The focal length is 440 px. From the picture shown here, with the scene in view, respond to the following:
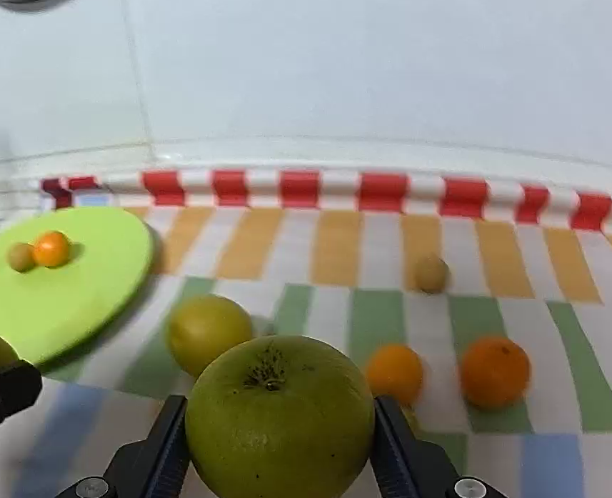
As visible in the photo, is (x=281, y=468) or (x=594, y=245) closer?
(x=281, y=468)

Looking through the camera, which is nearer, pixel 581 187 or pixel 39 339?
pixel 39 339

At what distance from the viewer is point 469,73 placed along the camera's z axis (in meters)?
0.345

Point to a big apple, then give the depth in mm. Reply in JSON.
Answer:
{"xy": [279, 425], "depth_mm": 94}

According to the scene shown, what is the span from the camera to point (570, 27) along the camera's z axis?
0.299m

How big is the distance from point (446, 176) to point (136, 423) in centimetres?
31.7

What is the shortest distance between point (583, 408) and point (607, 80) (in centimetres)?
29.3

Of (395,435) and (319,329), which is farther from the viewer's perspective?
(319,329)

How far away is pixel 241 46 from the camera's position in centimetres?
35.8

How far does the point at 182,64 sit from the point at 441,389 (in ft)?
1.134

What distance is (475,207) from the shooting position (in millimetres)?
388

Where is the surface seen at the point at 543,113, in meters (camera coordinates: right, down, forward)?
(0.219, -0.128, 0.351)

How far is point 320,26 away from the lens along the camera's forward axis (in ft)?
1.120

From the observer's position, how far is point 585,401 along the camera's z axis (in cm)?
22.2

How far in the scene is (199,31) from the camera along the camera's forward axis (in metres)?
0.353

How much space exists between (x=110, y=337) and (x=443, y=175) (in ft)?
1.006

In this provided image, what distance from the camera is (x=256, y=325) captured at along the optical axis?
290 mm

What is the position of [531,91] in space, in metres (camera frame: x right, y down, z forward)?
(0.203, -0.144, 0.342)
